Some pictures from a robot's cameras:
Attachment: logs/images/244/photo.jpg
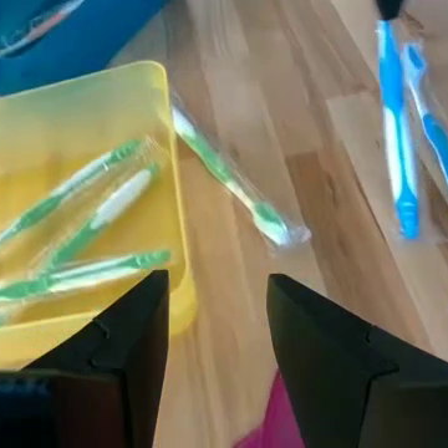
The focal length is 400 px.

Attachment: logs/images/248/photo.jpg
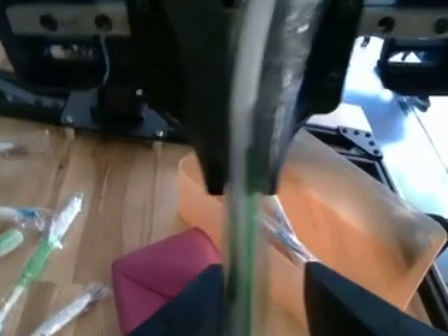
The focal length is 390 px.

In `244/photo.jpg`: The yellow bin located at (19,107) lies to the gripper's left.
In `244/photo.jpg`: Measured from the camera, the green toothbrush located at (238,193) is 283 mm away.
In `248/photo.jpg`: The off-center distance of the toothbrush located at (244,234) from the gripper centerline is 8 mm left.
